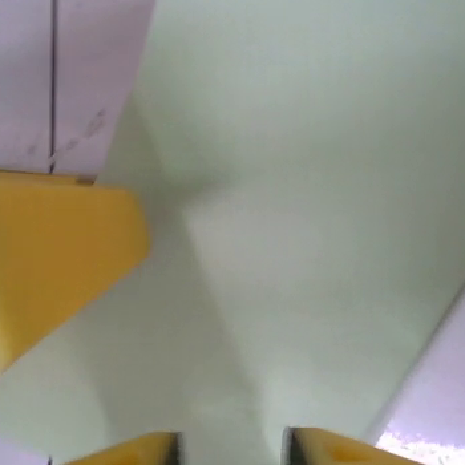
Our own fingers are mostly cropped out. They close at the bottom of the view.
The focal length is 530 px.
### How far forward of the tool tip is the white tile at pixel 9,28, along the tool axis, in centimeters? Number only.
22.5

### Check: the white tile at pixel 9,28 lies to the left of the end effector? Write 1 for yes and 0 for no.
1

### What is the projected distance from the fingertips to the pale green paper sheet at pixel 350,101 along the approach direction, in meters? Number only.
0.081

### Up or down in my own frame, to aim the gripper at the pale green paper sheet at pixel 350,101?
up

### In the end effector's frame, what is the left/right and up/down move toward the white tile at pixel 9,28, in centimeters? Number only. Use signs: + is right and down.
(-11.3, -6.1)

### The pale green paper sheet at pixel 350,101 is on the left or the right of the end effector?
right

